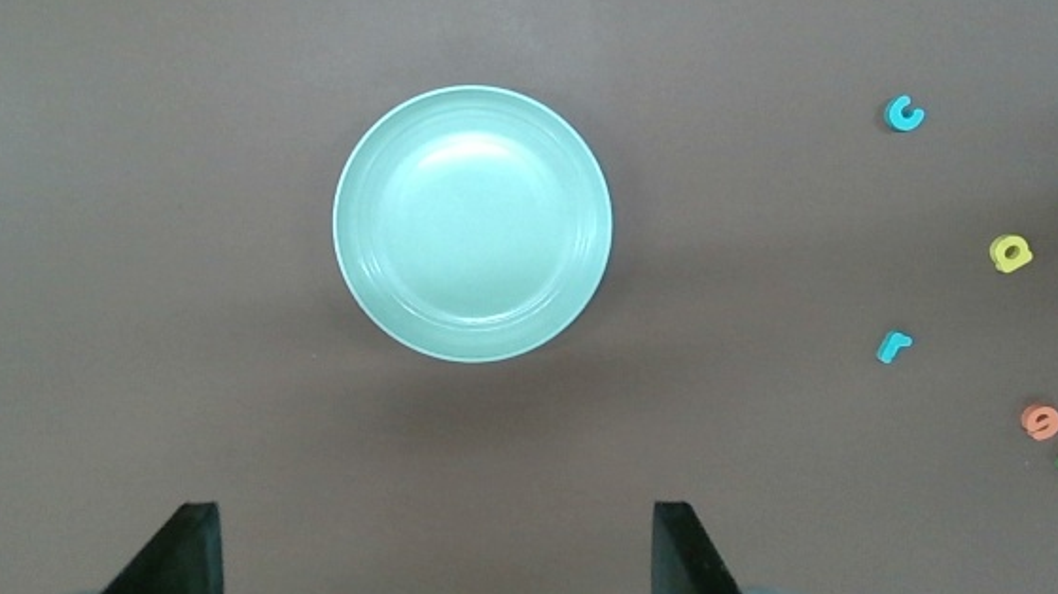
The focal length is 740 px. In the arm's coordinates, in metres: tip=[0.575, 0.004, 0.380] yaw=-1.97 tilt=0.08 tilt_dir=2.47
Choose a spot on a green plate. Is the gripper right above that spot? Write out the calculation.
Green plate: at (472, 222)
Spot straight below the gripper: (481, 242)
Error right in the picture: about -0.006 m
Error up in the picture: about 0.015 m
Picture right, in the arm's axes = (cos(yaw), sin(yaw)) = (cos(-1.97), sin(-1.97)) = (-0.389, -0.921)
Picture up, in the arm's axes = (-sin(yaw), cos(yaw)) = (0.921, -0.389)
Move = error right * picture right + error up * picture up = -0.006 * (-0.389, -0.921) + 0.015 * (0.921, -0.389) = (0.016, 0.000) m
New position = tip + move = (0.575, 0.004) + (0.016, 0.000) = (0.591, 0.004) m
Length of the move = sqrt(0.016^2 + 0.000^2) = 0.016 m
Lined up (within 0.02 m)? 0.016 < 0.02, so yes
